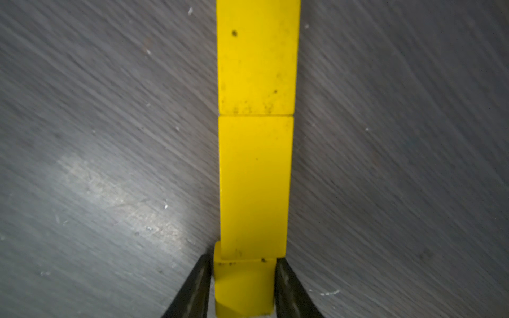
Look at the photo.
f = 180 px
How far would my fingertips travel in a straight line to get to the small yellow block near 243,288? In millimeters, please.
14 millimeters

